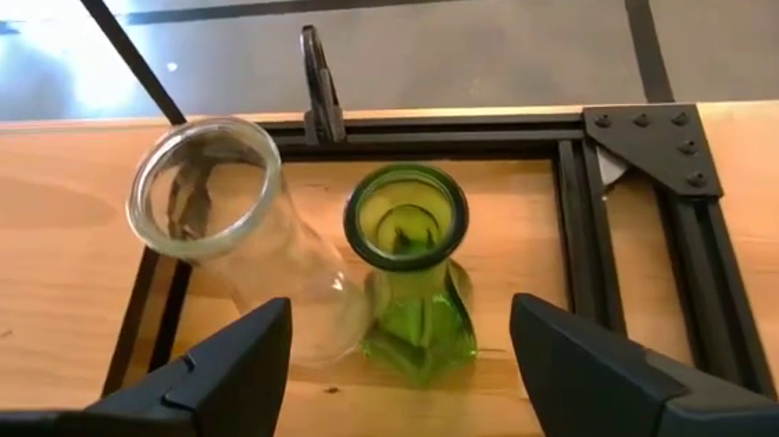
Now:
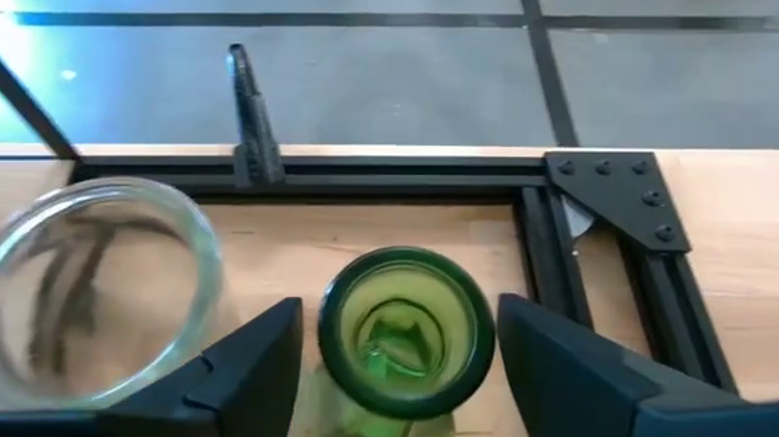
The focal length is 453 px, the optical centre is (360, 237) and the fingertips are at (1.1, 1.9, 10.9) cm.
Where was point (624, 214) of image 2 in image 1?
[657, 162]
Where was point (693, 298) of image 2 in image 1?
[721, 242]
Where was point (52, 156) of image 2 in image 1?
[172, 122]
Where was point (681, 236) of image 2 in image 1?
[714, 182]
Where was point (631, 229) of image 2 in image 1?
[663, 176]
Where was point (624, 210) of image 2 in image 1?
[657, 158]
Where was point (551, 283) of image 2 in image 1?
[579, 226]
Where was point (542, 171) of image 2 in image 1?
[579, 125]
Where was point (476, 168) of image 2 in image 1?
[517, 125]
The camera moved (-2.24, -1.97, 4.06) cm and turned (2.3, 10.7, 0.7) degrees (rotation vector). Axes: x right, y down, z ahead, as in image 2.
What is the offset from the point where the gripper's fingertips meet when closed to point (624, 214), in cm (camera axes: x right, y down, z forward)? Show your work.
Same point in image 1: (657, 162)
Lens distortion: small
Without the rotation = (657, 162) rotated by (-2.3, -10.7, -0.7) degrees = (546, 184)
Parallax in x = 546 - 624 = -78 px
Pixels from centre = 546 - 360 = 186 px
Depth = (focal length × move right - pixels from centre × move ahead) / parallax = (453 × (-2.24) - 186 × 4.06) / (-78) = (-1014.72 - 755.16) / (-78) = -1769.88 / (-78) = 22.7 cm
Right of the camera = (x - centre x) × depth / focal length = (624 - 360) × 22.7 / 453 = 13.2 cm
Down from the camera = (y - centre y) × depth / focal length = (214 - 237) × 22.7 / 453 = -1.2 cm
Offset = (right, down, depth) - fingertips = (13.2, -1.2, 22.7) - (1.1, 1.9, 10.9) = (12.1, -3.1, 11.8) cm
Is that point where the fingertips would close? no
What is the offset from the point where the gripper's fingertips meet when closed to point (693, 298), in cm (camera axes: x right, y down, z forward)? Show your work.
Same point in image 1: (721, 242)
Lens distortion: small
Without the rotation = (721, 242) rotated by (-2.3, -10.7, -0.7) degrees = (600, 255)
Parallax in x = 600 - 693 = -93 px
Pixels from centre = 600 - 360 = 240 px
Depth = (focal length × move right - pixels from centre × move ahead) / parallax = (453 × (-2.24) - 240 × 4.06) / (-93) = (-1014.72 - 974.4) / (-93) = -1989.12 / (-93) = 21.4 cm
Right of the camera ≈ 16.0 cm
Down from the camera ≈ 2.9 cm
Offset = (right, down, depth) - fingertips = (16.0, 2.9, 21.4) - (1.1, 1.9, 10.9) = (14.9, 1.0, 10.5) cm
Is that point where the fingertips would close? no
